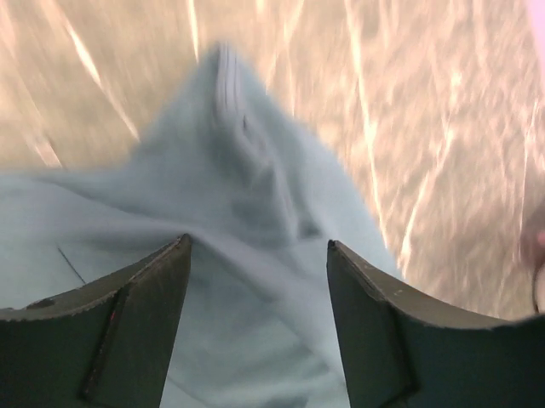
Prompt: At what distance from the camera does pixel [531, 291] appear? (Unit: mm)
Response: 433 millimeters

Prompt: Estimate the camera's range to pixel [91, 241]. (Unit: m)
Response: 0.187 meters

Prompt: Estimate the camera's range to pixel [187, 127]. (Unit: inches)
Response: 8.6 inches

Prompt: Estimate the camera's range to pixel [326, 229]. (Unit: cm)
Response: 25.6 centimeters

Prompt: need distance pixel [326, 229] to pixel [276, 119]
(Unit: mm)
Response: 92 millimeters

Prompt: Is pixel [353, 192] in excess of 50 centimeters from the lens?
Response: no

